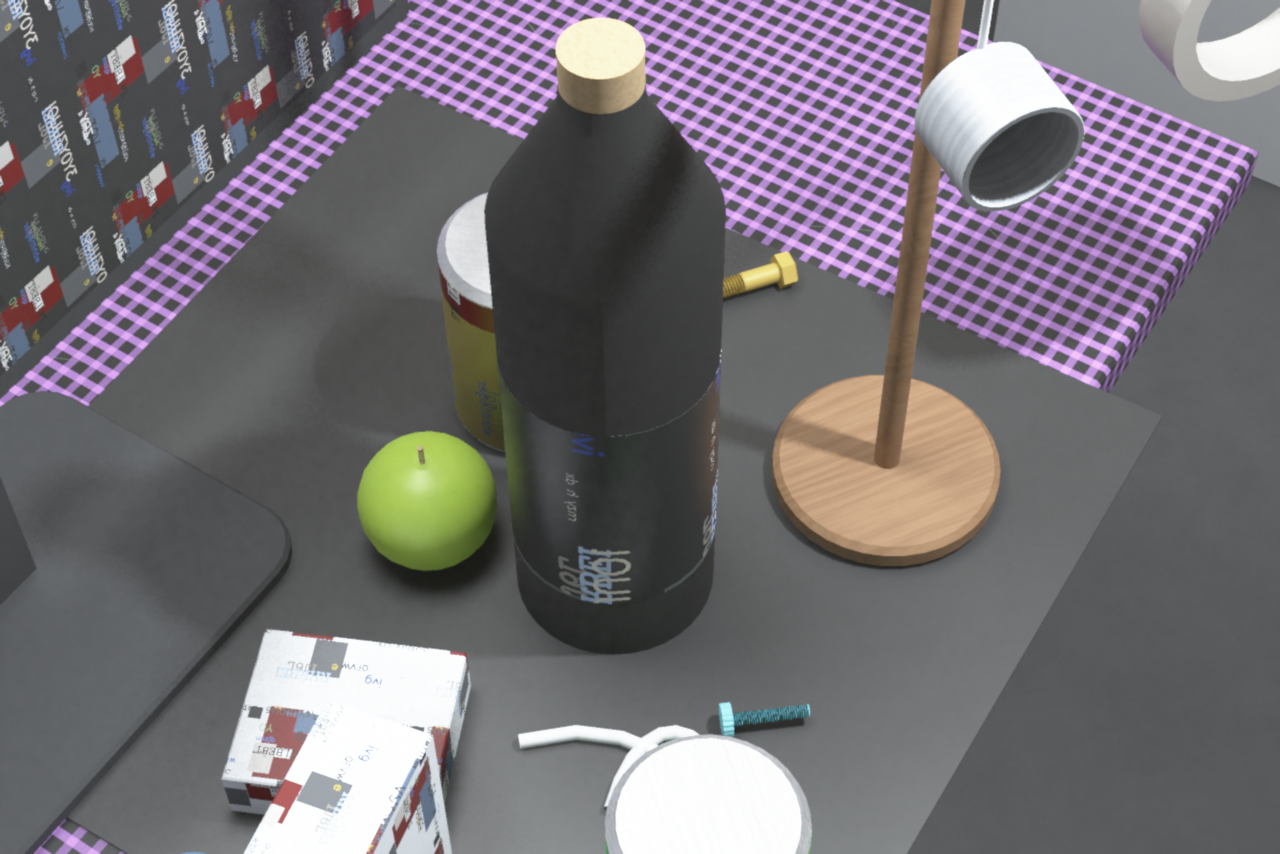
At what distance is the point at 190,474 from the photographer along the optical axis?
1005mm

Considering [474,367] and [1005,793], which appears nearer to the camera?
[474,367]

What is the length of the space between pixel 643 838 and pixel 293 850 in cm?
13.8

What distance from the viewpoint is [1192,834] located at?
1.885 meters

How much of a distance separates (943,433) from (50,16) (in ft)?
1.440

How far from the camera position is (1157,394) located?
218.2 centimetres

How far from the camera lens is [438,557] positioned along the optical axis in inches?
37.56

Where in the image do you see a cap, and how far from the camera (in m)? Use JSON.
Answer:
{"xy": [986, 110], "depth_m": 0.627}

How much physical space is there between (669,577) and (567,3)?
424mm

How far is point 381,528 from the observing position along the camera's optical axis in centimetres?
95.0

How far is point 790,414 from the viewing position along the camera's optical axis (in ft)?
3.351

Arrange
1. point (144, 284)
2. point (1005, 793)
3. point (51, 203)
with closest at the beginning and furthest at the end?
point (51, 203), point (144, 284), point (1005, 793)

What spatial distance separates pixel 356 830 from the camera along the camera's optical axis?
27.69 inches

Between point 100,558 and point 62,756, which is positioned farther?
point 100,558

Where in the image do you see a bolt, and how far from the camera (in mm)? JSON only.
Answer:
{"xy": [763, 276], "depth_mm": 1075}

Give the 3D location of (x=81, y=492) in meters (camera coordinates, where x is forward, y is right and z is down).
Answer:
(0.999, -0.254, 0.030)

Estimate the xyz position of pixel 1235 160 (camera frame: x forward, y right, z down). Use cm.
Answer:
(114.0, 30.9, -13.8)

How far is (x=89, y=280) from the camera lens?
35.29 inches

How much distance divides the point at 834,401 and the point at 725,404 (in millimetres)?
53
